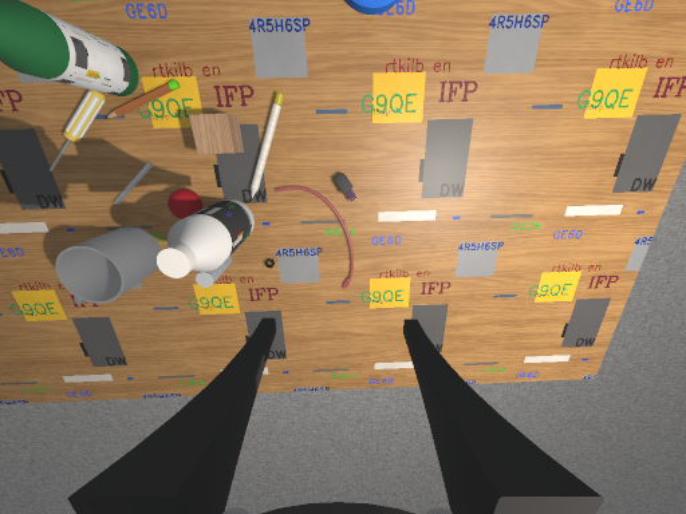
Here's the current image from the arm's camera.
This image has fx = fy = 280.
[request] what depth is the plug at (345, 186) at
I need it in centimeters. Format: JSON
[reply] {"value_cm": 38}
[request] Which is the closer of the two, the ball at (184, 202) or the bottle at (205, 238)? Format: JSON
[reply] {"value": "bottle"}
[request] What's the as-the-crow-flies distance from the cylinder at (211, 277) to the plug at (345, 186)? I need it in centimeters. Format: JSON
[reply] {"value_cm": 22}
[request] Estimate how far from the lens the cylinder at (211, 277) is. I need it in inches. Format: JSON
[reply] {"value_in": 14}
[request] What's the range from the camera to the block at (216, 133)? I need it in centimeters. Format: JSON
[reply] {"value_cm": 32}
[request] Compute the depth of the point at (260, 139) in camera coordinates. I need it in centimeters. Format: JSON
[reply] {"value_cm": 37}
